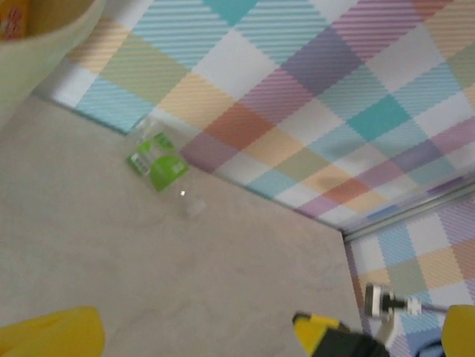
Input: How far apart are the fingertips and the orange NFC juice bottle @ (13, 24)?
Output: 27.7 centimetres
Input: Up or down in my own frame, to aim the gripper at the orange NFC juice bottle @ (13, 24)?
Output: up
